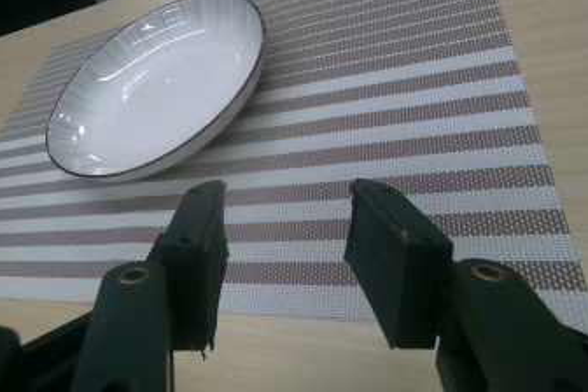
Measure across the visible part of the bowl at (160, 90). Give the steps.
Actual span ≈ 17.5 cm
Edges: (67, 172), (254, 5)
Span in the image = √((254 − 67)² + (172 − 5)²) = 251 px
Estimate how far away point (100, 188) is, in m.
0.28
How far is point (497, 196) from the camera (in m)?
0.17
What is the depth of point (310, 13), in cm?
30.2
